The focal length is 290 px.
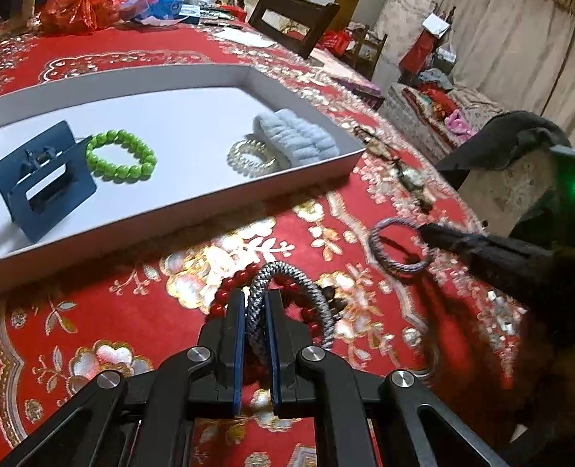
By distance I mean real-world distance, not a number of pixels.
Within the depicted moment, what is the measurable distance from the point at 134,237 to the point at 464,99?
3423 mm

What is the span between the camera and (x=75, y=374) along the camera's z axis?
10.0 centimetres

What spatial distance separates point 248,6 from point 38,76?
2.728 m

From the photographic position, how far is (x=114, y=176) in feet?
0.599

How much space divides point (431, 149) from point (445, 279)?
2508mm

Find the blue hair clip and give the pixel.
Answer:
[41,183]

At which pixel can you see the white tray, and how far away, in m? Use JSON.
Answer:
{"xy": [162, 223], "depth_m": 0.158}

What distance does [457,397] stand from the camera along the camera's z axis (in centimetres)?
16.9

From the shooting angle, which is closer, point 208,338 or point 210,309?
point 208,338

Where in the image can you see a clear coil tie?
[251,157]

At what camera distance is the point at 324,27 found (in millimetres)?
661

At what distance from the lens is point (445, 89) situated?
2598mm

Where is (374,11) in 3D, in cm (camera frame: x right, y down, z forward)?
(119.7, -275.9, 276.5)

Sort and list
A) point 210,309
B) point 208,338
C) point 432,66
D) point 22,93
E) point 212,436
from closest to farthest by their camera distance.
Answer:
point 208,338, point 212,436, point 210,309, point 22,93, point 432,66

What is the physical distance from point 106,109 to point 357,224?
0.271 metres

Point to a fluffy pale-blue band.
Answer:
(296,136)

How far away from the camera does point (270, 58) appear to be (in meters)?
0.535

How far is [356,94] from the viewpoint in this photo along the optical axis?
1.606 meters

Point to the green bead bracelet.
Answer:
[122,155]

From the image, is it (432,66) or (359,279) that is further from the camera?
(432,66)

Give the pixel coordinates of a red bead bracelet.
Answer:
(223, 299)

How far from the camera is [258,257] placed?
18.9 cm

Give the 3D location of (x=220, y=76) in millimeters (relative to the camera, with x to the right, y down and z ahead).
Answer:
(-82, -205, 332)
